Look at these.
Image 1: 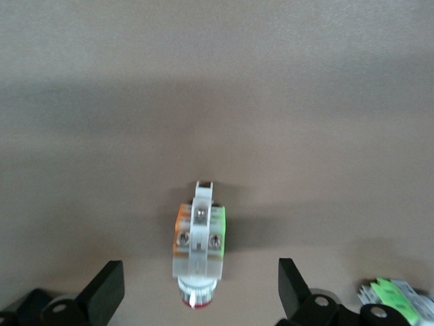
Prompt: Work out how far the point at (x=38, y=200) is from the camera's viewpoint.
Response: 17.8 cm.

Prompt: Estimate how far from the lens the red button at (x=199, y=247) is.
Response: 14.9 cm.

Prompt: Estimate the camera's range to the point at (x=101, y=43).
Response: 14.1 cm.

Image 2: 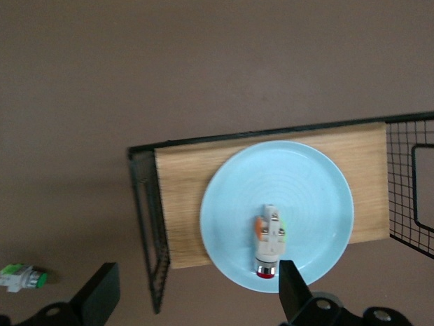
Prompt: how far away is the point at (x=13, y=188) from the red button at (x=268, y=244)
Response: 44.4 cm.

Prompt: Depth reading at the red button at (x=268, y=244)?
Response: 33.2 cm.

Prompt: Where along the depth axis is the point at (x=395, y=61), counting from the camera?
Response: 49.1 cm.

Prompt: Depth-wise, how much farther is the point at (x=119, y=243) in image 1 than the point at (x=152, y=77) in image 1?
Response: 4.4 cm.

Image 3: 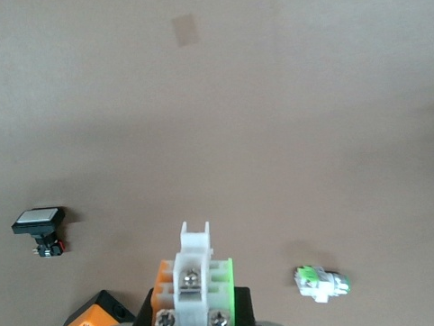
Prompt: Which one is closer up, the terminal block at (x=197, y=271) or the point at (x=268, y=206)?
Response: The terminal block at (x=197, y=271).

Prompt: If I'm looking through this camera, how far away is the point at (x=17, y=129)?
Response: 40.8 cm.

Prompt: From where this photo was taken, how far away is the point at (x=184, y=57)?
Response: 38.6 cm.

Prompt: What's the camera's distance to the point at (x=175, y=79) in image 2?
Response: 46.8 cm.

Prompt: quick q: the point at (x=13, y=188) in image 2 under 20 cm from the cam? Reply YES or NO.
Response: NO.

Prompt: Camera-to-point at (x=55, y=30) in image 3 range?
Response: 37.9 cm.

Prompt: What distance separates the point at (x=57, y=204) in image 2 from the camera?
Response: 47.7 cm.

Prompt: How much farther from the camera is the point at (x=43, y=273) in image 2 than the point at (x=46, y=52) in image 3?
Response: 9.3 cm.

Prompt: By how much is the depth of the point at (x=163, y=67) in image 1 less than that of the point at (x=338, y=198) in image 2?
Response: 18.8 cm.

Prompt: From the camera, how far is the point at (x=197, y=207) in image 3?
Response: 43.4 cm.

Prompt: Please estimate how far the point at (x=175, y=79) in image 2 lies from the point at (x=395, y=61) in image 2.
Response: 39.9 cm.

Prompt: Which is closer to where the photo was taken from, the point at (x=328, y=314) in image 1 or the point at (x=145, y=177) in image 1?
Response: The point at (x=328, y=314) in image 1.

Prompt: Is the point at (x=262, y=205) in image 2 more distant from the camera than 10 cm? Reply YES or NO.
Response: YES.

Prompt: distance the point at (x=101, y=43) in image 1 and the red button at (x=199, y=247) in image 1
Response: 12.4 cm.

